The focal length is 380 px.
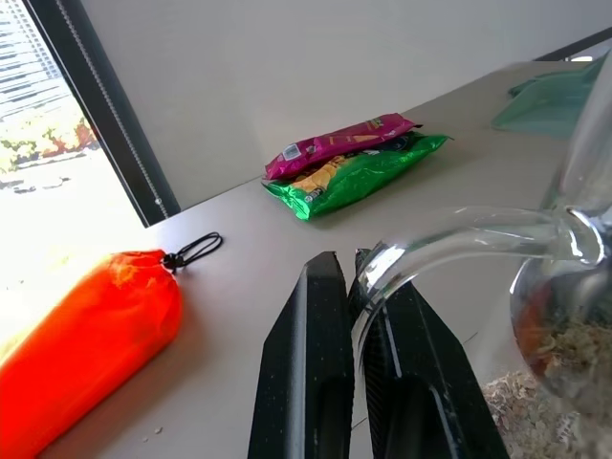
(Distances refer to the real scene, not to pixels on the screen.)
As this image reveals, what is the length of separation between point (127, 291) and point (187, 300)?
70mm

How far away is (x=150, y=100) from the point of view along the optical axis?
24.70 inches

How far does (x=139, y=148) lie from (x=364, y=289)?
2.149 feet

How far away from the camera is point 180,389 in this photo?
25.3 centimetres

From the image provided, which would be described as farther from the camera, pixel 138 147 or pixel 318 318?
pixel 138 147

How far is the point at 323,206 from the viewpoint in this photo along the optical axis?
1.309 ft

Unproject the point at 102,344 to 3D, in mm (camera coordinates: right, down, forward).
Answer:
(-136, 77, 251)

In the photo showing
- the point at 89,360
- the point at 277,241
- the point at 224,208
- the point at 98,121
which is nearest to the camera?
the point at 89,360

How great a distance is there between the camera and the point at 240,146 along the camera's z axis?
0.71 m

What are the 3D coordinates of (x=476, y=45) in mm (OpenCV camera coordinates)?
(396, -429, 874)

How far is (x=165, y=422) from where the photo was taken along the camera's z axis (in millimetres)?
234

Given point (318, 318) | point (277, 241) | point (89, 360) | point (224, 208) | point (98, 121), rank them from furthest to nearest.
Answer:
point (98, 121)
point (224, 208)
point (277, 241)
point (89, 360)
point (318, 318)

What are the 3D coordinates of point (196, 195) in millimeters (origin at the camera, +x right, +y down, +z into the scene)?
(-204, -63, 703)

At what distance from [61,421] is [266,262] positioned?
19.3cm

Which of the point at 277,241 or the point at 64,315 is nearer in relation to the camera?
the point at 64,315

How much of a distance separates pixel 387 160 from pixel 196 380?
0.989 ft

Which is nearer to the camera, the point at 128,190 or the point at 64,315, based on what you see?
the point at 64,315

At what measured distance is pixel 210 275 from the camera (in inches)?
14.38

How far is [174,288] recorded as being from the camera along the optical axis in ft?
1.01

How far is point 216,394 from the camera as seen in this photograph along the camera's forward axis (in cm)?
24.3

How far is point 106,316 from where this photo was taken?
261mm

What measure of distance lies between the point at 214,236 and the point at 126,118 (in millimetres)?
337

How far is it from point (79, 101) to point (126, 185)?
0.16 meters
